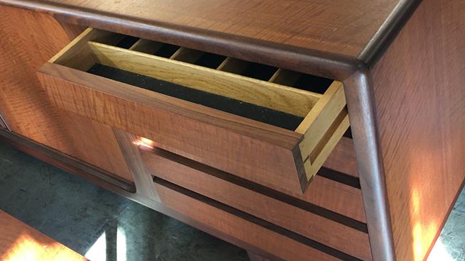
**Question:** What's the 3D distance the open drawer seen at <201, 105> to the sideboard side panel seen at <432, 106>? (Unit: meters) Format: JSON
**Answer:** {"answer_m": 0.43}

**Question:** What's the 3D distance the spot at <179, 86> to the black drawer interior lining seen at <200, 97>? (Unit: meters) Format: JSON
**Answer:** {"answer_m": 0.05}

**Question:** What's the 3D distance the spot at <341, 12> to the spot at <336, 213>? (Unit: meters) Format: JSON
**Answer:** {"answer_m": 0.39}

